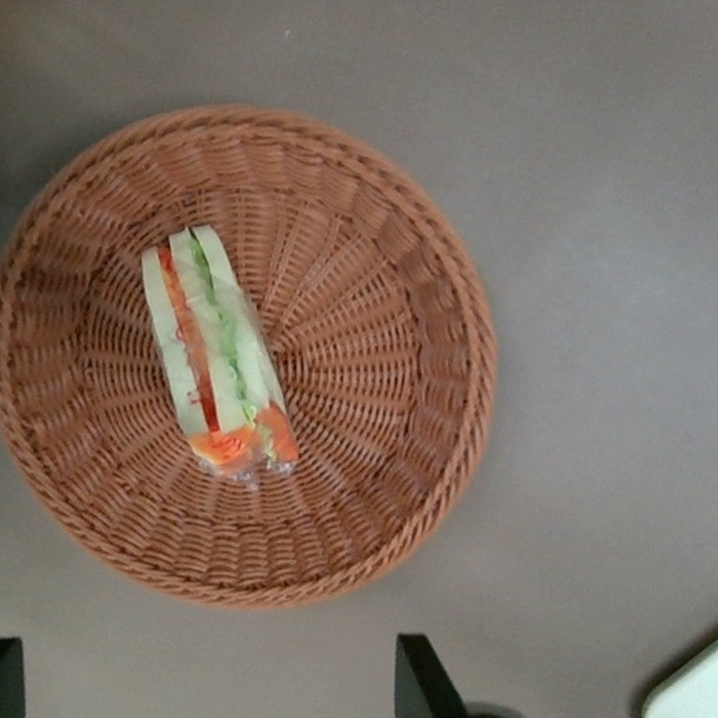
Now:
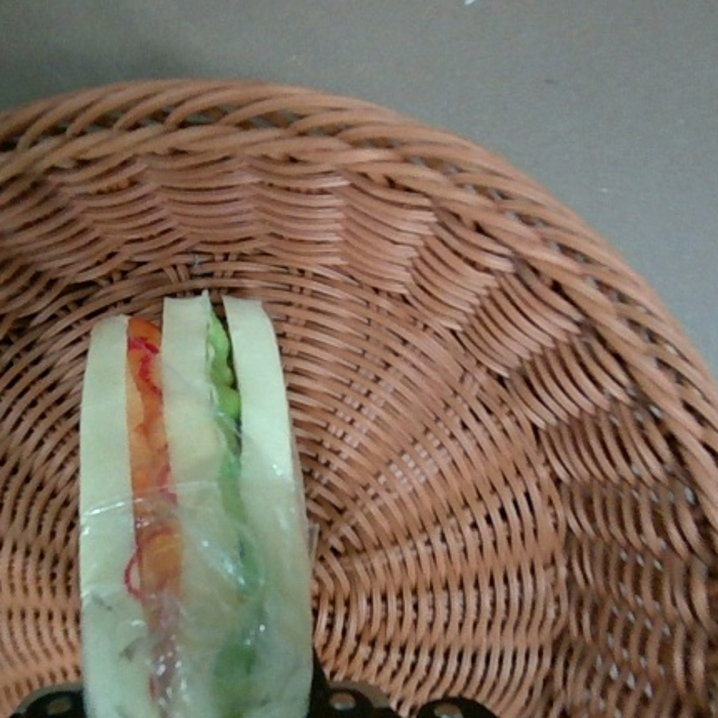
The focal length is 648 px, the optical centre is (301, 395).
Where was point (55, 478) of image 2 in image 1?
[140, 325]
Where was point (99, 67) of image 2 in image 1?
[112, 115]
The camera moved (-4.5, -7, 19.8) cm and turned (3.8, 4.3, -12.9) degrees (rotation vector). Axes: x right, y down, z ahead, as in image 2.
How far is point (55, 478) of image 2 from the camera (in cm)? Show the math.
Same point in image 1: (140, 325)
Lens distortion: small
Corrected for the turn = (140, 325) rotated by (-3.8, -4.3, 12.9) degrees = (104, 327)
Shift in y = 327 - 478 = -151 px
Pixels from centre = 327 - 395 = -68 px
Depth = (focal length × move down - pixels from centre × move ahead) / shift = (648 × (-7) - (-68) × 19.8) / (-151) = (-4536 - (-1346.4)) / (-151) = -3189.6 / (-151) = 21.1 cm
